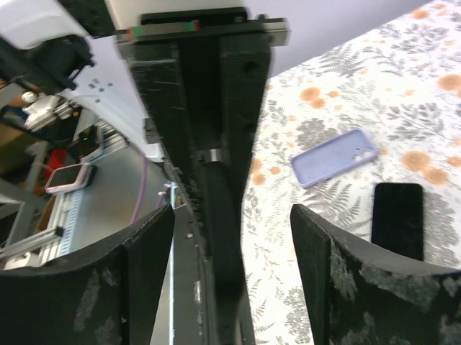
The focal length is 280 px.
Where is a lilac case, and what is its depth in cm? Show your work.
Position in the image: (349, 150)
Endpoints: (295, 173), (370, 141)
Apparent size = √((370 − 295)² + (173 − 141)²) = 82 px
True size ≈ 15.2 cm
Depth = focal length × true size ÷ apparent size = 280 × 15.2 ÷ 82 = 51.9 cm
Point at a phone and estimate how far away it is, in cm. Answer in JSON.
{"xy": [397, 230], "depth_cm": 42.5}
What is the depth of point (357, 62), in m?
0.644
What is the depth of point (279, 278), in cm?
47.5
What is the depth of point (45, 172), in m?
2.471
